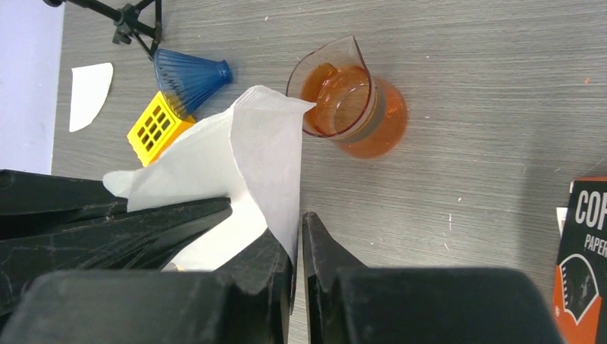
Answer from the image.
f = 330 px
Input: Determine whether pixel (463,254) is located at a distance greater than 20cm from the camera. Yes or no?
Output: Yes
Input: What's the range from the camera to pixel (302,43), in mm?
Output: The depth is 411mm.
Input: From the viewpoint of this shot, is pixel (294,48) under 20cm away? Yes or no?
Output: No
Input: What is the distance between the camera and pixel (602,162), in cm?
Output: Pixel (602,162) sits about 28.3cm away.
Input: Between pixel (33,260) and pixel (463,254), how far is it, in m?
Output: Approximately 0.341m.
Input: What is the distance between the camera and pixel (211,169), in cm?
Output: That's 13.9cm.
